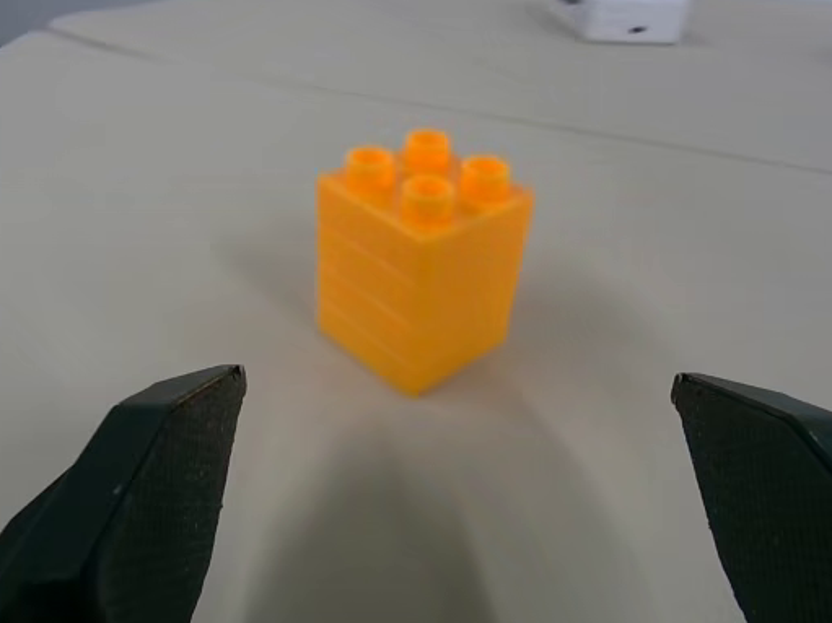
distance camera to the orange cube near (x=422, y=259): 12 cm
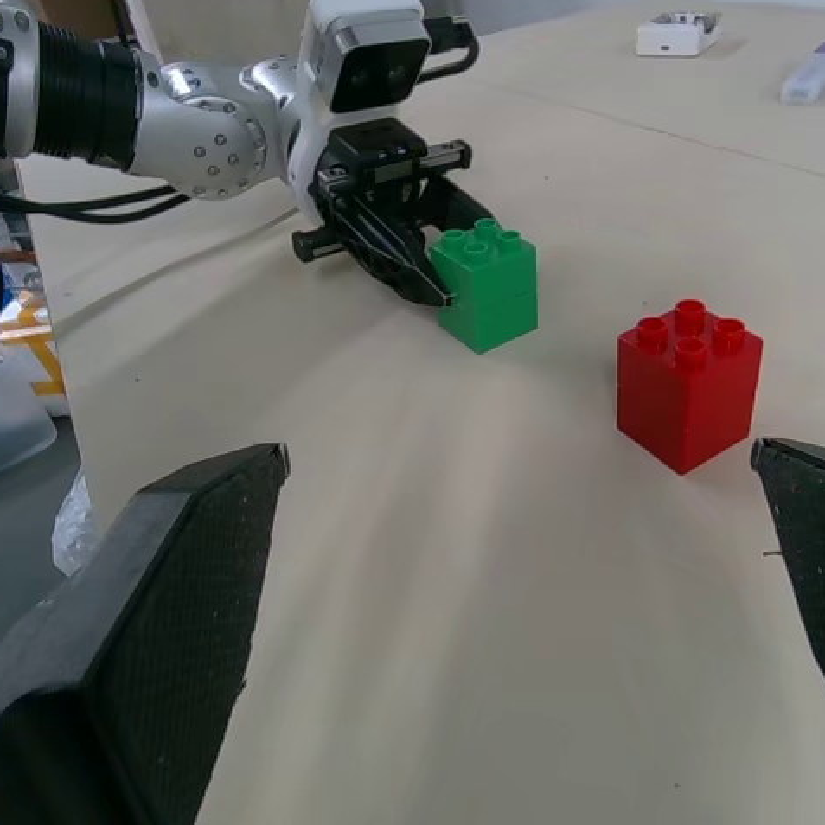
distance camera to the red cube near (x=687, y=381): 19 cm
